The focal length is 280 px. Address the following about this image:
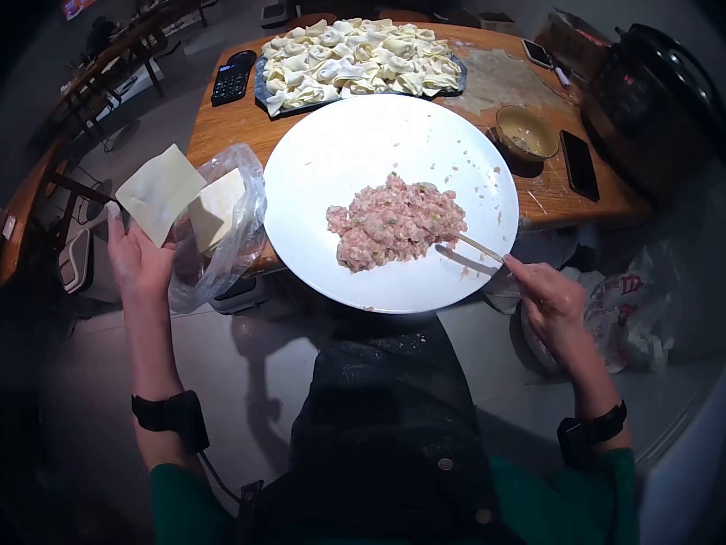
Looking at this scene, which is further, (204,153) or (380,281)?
(204,153)

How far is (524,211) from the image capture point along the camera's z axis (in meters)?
0.374

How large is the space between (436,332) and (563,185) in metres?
0.357

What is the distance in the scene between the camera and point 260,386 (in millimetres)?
978

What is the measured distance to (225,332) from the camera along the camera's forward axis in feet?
3.362

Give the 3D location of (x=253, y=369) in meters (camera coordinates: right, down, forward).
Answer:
(-0.434, 0.378, 0.996)

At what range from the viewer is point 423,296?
309 mm

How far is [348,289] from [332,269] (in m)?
0.032

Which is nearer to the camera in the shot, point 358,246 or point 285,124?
point 358,246

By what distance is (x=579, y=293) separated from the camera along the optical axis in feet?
0.743

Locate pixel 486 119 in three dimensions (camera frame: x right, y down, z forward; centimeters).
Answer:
(22.5, -28.9, 42.9)

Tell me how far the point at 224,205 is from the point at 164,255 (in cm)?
12.2

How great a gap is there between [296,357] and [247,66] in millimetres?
933

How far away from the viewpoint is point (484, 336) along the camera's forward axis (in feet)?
3.377

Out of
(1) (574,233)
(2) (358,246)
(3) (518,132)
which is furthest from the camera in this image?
(1) (574,233)

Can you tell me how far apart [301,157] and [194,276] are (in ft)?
0.747

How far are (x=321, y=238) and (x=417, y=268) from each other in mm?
123

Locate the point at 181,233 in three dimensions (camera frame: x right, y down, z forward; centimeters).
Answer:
(-26.4, -5.9, 34.1)

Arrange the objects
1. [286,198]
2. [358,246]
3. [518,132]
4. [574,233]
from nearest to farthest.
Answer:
[358,246] < [286,198] < [518,132] < [574,233]

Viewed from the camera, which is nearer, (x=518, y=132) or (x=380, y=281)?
(x=380, y=281)

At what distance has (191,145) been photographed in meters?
0.408

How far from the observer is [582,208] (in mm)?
378

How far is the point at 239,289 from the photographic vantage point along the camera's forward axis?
652 mm
